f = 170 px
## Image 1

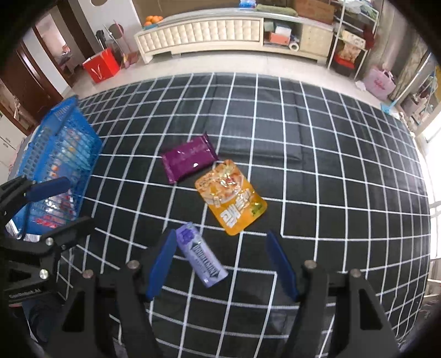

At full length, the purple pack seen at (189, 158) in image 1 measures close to 3.1 inches.
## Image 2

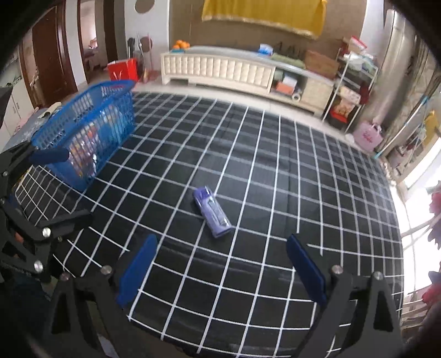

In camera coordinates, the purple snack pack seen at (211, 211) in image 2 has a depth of 10.0 inches.
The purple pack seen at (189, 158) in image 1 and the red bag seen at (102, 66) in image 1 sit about 78.1 inches from each other.
